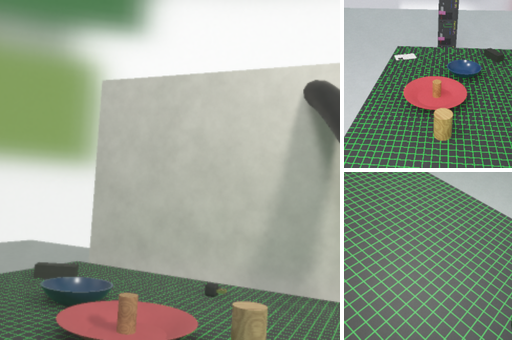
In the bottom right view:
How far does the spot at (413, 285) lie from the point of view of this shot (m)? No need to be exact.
0.31
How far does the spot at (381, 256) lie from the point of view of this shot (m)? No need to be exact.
0.34
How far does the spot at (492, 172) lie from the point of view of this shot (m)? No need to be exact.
2.12
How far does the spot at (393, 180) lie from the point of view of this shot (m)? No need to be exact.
0.51
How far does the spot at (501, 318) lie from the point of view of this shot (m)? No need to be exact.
0.28
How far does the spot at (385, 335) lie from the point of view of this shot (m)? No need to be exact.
0.25
